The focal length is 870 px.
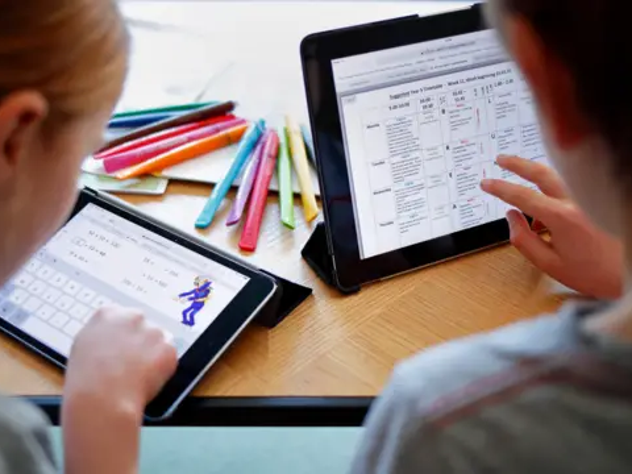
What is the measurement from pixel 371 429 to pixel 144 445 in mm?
873

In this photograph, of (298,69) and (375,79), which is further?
(298,69)

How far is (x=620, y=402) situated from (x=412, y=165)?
1.28ft

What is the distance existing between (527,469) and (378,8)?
0.88 m

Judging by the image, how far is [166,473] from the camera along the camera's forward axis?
1292mm

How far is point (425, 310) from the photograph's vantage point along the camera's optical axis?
0.74 meters

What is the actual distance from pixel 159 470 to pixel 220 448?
0.32ft

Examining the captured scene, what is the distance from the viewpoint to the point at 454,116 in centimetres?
79

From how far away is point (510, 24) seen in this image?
44 cm

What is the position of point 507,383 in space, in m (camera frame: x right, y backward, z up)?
(0.10, -0.44, -0.07)

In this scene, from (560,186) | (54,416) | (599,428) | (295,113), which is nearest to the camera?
(599,428)

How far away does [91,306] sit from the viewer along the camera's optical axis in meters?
0.71

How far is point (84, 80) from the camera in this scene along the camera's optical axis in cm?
51

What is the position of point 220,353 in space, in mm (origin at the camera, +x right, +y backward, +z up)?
(-73, -666, -89)

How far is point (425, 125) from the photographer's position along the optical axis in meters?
0.78

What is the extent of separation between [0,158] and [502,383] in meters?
0.30

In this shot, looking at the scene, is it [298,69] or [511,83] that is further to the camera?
[298,69]

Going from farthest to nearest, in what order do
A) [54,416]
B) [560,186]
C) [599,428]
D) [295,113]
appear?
[295,113] → [560,186] → [54,416] → [599,428]

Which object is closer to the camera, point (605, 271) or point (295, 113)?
point (605, 271)

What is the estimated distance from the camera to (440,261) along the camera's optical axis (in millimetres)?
784

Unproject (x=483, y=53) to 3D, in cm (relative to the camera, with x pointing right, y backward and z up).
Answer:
(15, -79, 16)

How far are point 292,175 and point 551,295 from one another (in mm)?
273

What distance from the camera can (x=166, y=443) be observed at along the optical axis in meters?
1.33
